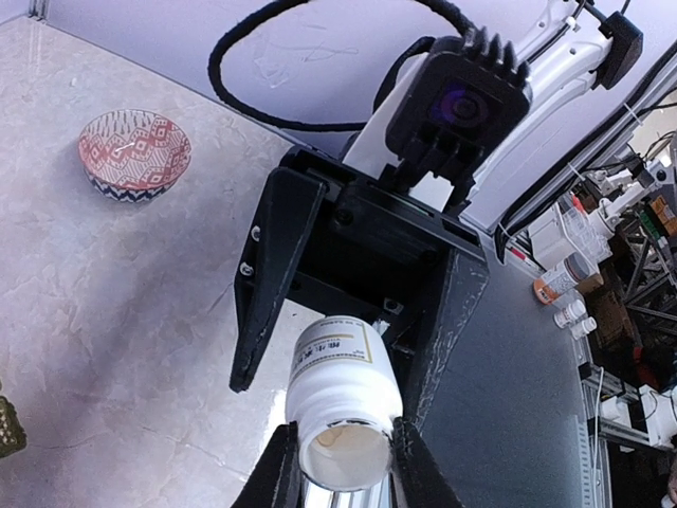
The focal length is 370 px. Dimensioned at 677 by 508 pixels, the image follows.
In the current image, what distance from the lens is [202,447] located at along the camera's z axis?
9.86 inches

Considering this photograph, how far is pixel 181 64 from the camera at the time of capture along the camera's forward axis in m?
0.55

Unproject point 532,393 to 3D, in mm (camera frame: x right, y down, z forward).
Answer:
(285, 204, 476)

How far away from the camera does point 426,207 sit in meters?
0.17

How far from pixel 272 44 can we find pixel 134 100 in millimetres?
225

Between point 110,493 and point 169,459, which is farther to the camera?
point 169,459

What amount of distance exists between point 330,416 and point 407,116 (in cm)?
9.3

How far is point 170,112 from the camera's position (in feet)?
1.46

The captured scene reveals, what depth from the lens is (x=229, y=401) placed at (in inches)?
11.17

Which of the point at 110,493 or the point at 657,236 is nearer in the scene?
the point at 110,493

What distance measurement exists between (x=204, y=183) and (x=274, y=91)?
0.822 ft

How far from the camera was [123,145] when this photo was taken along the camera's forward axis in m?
0.35

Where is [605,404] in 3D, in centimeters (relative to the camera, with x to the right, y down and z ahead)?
(51.1, 28.9, 55.2)

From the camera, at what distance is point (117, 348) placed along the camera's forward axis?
0.26 m

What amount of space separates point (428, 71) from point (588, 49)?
0.780ft

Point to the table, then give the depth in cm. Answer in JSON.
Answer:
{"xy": [106, 318], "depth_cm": 26.7}

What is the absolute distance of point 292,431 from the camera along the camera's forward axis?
8.4 centimetres

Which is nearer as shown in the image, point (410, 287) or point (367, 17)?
point (410, 287)
